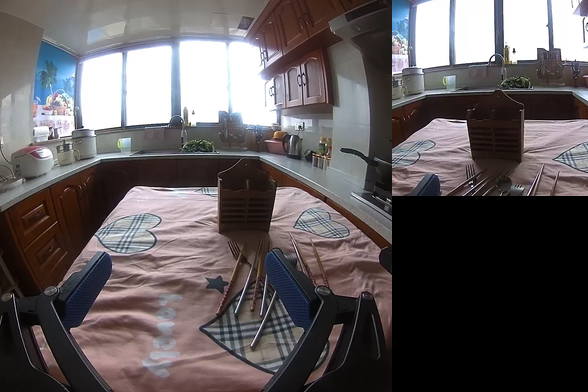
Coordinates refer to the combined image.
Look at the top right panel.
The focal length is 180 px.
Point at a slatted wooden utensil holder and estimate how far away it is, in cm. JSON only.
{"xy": [495, 133], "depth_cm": 42.4}
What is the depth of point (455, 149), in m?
0.531
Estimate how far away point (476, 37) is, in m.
2.138
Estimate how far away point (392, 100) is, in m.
1.447
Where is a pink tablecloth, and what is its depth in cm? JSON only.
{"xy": [583, 186], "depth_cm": 31.7}
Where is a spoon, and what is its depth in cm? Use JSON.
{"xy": [502, 187], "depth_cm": 35.0}
